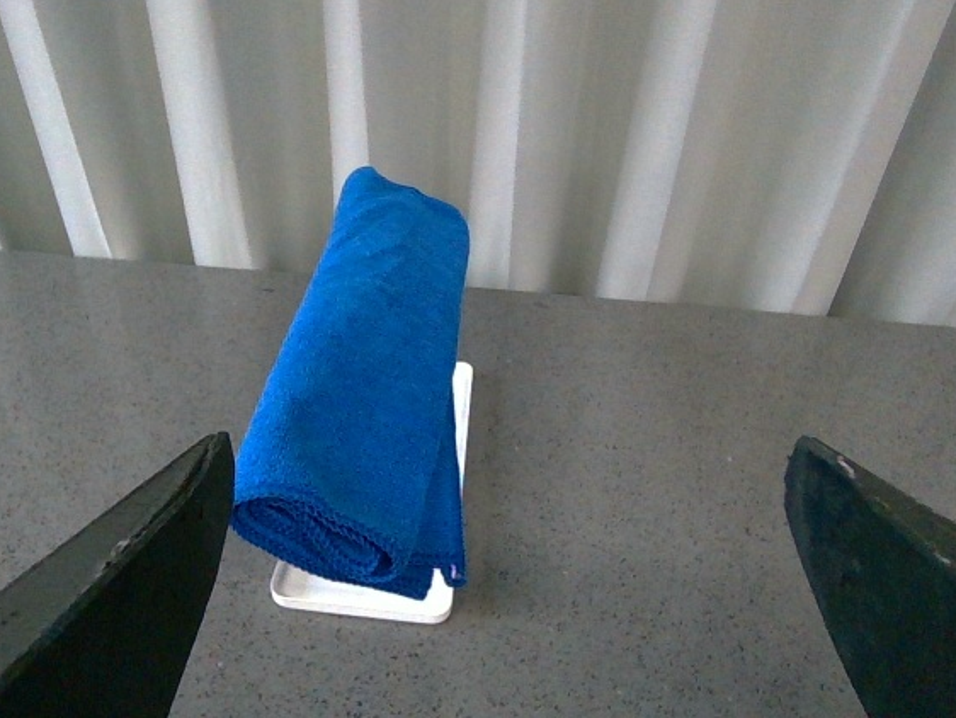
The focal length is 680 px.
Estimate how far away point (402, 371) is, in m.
0.336
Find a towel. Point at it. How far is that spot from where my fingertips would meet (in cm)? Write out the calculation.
Where the fingertips would meet: at (501, 462), depth ≈ 10.2 cm
Towel: at (368, 359), depth ≈ 33.4 cm
Ahead = object depth - fingertip depth = 33.4 - 10.2 = 23.2 cm
Right of the fingertips ≈ -4.5 cm
Down from the fingertips ≈ -0.2 cm
Distance = √(ahead² + right² + down²) = √(23.2² + (-4.5)² + (-0.2)²) = 23.6 cm
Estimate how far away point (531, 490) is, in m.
0.473
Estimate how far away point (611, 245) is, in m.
0.688
